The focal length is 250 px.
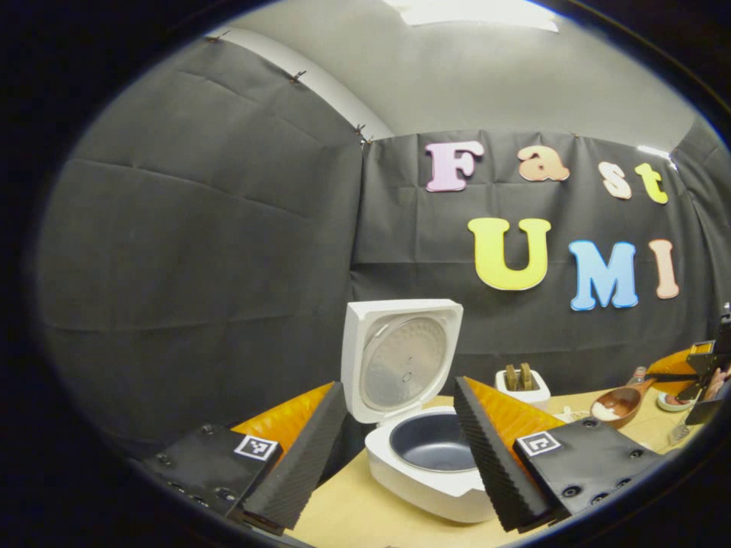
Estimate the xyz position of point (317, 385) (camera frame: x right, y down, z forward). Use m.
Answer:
(-0.205, 0.495, 0.857)

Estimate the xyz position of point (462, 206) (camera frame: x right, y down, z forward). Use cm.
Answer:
(42.1, -34.3, 97.5)

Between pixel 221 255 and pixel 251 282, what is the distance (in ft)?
0.456

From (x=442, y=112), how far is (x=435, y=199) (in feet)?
6.896

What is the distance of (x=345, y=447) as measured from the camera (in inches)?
34.02

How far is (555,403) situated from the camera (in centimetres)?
52.6

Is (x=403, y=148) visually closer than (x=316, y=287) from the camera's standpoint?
No

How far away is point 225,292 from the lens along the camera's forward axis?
62.2 cm

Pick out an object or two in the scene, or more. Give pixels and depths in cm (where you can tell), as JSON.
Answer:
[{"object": "dark empty inner pot", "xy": [434, 441], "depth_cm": 40.5}, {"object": "light wooden table", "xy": [359, 518]}, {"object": "reddish-brown wooden spoon", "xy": [618, 402]}]

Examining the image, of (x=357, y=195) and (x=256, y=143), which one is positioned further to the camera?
(x=357, y=195)

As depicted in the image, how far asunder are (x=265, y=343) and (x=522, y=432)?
2.558 feet

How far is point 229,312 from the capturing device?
0.625 meters

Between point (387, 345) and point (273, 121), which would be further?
point (273, 121)

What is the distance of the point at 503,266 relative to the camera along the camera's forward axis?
84.2 cm

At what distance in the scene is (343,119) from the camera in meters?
1.143

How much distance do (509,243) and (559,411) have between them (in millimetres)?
759

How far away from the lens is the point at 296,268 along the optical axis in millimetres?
863

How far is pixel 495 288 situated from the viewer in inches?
33.25
